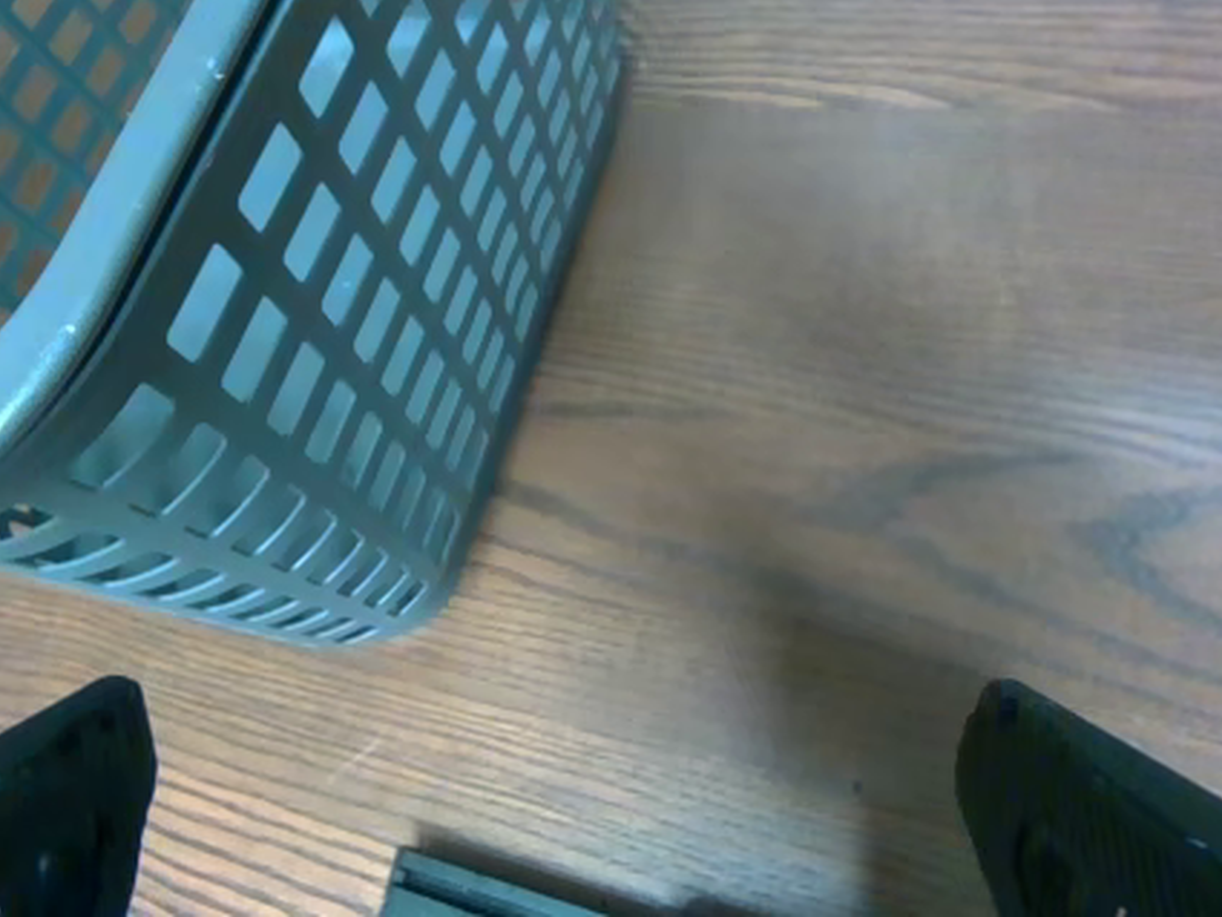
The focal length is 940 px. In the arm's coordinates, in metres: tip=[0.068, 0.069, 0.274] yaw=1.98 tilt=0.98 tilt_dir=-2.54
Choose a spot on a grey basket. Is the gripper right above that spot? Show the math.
Grey basket: at (179, 357)
Going straight down, the gripper lands at: (757, 859)
Offset right in the image ≈ -0.094 m
Offset up in the image ≈ 0.087 m
Image right, in the arm's axes = (cos(yaw), sin(yaw)) = (cos(1.98), sin(1.98)) = (-0.398, 0.917)
Image up, in the arm's axes = (-sin(yaw), cos(yaw)) = (-0.917, -0.398)
Move = offset right × image right + offset up × image up = -0.094 × (-0.398, 0.917) + 0.087 × (-0.917, -0.398) = (-0.042, -0.121) m
Target = tip + move = (0.068, 0.069) + (-0.042, -0.121) = (0.026, -0.052) m
Length of the move = √((-0.042)² + (-0.121)²) = 0.128 m
Lined up (within 0.02 m)? 0.128 ≥ 0.02, so no
